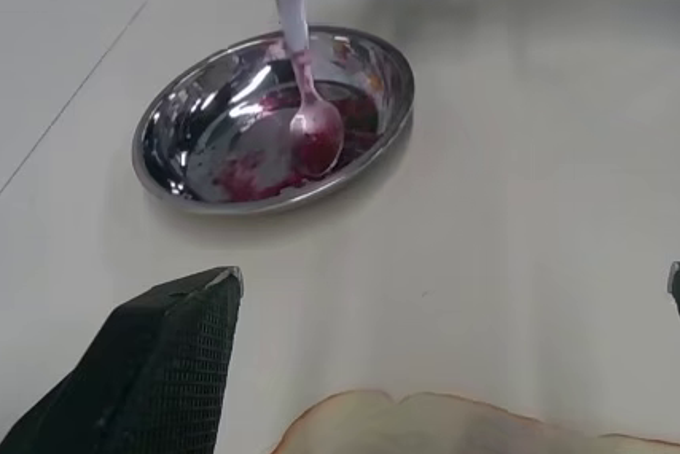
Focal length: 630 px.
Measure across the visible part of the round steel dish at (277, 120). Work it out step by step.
Actual size ≈ 13.6 cm
Edge pixels: (133, 157), (413, 87)
Apparent size = sqrt((413 - 133)^2 + (157 - 87)^2) = 289 px
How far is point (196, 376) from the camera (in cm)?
8.0
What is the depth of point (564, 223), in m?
0.256
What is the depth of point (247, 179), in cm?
30.5
